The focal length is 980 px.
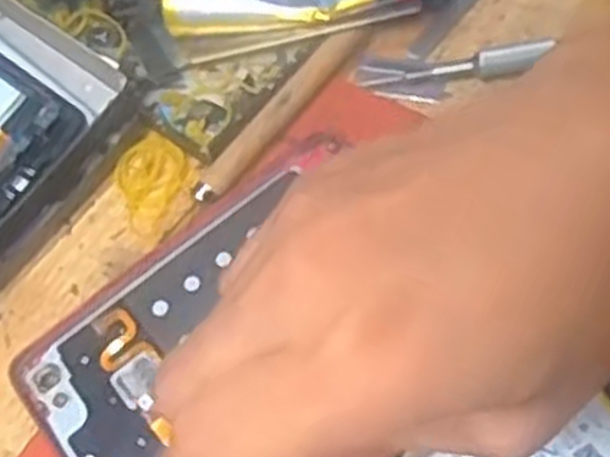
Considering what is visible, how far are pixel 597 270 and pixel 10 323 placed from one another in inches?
9.73

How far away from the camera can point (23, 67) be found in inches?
15.82

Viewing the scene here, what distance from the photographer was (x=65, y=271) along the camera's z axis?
1.275ft

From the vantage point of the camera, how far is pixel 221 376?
22.1cm

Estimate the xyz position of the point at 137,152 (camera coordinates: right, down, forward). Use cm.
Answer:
(-7.0, -3.2, 40.5)

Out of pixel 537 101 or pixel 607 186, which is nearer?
pixel 607 186

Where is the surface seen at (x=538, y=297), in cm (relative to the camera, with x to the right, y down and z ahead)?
(4.9, 1.4, 20.7)

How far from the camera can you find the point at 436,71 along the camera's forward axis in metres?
0.400

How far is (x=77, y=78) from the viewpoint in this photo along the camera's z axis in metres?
0.405

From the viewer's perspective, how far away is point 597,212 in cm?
21.0

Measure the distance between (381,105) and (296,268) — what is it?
19.5 centimetres

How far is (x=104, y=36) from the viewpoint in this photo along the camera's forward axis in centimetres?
42.0

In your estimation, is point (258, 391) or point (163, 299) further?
point (163, 299)

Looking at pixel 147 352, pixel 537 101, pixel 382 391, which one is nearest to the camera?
pixel 382 391

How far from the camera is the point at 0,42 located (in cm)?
40.9

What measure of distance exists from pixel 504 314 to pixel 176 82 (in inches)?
9.73

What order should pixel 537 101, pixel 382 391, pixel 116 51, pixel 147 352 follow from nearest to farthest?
pixel 382 391, pixel 537 101, pixel 147 352, pixel 116 51

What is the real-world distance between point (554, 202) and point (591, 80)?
0.040m

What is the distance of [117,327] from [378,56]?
15.6 centimetres

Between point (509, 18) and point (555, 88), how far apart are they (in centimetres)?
19.0

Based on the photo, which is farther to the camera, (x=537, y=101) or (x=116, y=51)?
(x=116, y=51)

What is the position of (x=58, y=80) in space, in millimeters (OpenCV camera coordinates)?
(-103, -62, 403)

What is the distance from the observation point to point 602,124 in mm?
220
